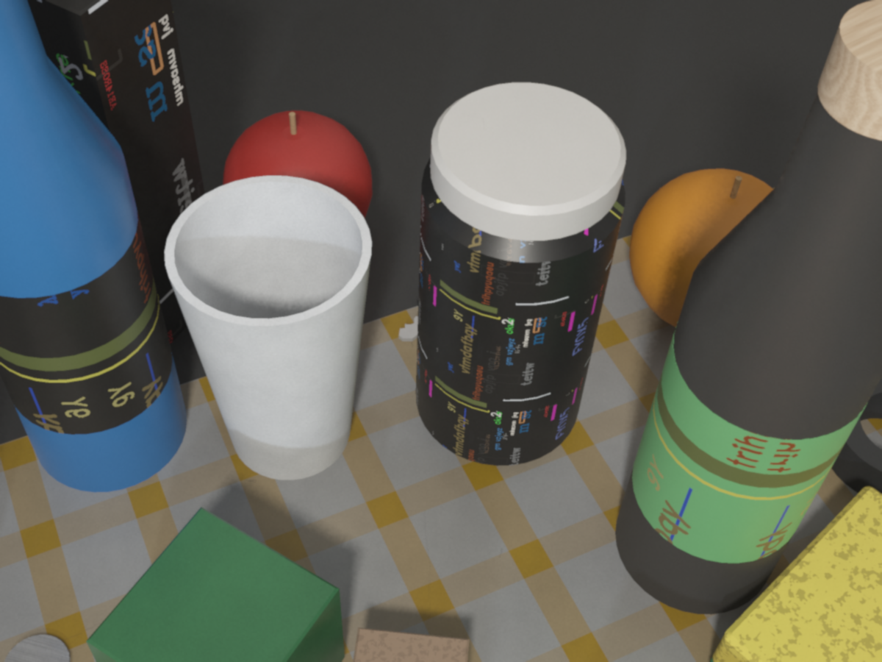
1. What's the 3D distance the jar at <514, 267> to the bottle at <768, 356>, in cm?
Estimated: 8.6 cm.
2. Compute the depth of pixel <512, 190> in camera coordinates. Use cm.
Estimated at 34.4 cm.
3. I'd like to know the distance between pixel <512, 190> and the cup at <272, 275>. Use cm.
Somewhere around 11.9 cm.
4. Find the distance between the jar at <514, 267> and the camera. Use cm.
I'd say 35.5 cm.
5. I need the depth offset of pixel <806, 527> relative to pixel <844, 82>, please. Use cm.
By about 18.4 cm.
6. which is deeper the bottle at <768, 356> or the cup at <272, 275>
the cup
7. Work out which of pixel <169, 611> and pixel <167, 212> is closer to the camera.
The nearer one is pixel <169, 611>.
